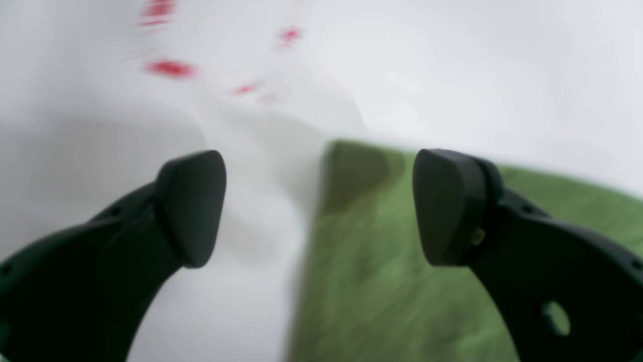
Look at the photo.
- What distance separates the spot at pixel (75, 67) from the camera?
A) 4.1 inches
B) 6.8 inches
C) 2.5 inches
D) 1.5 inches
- B
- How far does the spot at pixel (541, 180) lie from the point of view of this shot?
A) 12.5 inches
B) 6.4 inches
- B
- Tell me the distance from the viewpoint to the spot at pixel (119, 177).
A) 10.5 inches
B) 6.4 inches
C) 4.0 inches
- B
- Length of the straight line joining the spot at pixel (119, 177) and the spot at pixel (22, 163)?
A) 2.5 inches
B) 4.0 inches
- A
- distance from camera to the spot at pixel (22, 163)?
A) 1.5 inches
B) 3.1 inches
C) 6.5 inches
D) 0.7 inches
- C
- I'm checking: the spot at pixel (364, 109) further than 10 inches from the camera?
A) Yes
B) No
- B
